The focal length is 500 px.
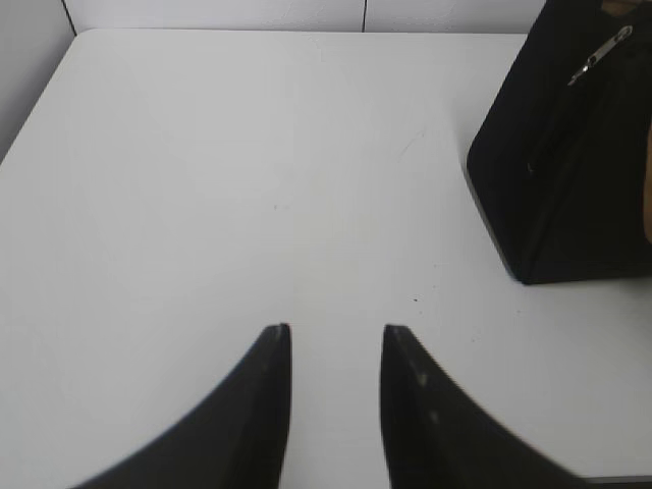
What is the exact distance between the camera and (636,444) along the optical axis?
1.126 ft

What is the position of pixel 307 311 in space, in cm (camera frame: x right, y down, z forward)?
(-1.8, 6.5, 40.4)

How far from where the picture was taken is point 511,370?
1.235ft

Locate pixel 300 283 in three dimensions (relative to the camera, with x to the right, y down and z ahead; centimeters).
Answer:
(-2.5, 4.5, 42.3)

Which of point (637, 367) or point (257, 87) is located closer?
point (637, 367)

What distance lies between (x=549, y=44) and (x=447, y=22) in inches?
14.88

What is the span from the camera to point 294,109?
0.594m

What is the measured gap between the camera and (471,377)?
0.367 metres

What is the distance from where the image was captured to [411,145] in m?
0.558

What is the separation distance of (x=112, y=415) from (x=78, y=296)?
0.359ft

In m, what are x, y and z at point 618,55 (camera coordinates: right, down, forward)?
(0.171, -0.103, 0.298)

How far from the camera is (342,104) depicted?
0.606 metres

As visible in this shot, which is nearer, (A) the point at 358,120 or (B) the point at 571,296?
(B) the point at 571,296

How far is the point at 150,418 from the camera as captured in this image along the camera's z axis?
1.115 feet

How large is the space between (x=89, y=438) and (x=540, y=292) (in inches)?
13.90

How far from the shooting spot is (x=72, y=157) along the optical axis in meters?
0.509

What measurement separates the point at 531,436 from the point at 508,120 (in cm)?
24.1

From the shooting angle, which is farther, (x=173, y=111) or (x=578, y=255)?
(x=173, y=111)

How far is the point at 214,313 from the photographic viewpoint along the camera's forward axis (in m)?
0.399

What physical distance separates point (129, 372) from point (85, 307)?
7.3 cm

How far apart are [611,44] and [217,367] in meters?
0.333
